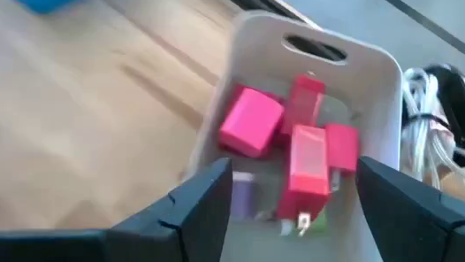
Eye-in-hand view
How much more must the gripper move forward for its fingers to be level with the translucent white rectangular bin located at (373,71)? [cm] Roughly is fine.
14
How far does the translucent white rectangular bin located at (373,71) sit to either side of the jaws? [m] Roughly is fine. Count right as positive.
0.07
